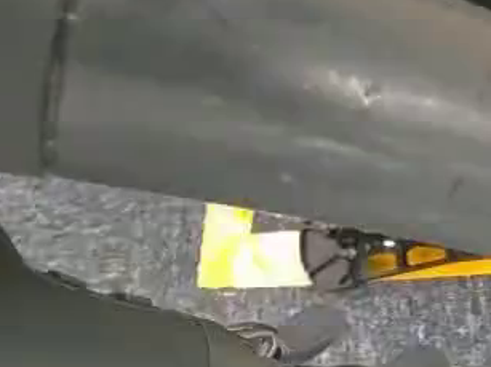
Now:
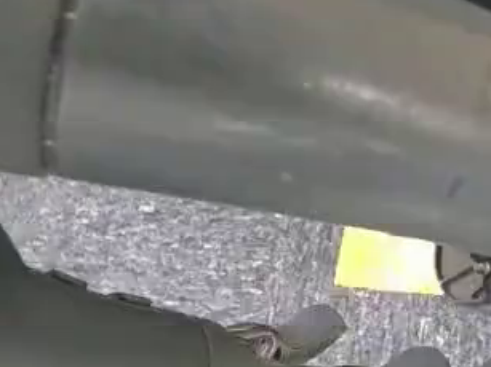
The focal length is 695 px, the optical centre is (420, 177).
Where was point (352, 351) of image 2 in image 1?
hidden
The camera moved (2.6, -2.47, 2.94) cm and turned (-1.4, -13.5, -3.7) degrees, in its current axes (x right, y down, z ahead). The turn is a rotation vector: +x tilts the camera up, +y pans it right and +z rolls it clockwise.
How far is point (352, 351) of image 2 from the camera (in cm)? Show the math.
Same point in image 1: hidden, so can't triangulate
Depth by eye ≈ 68.0 cm
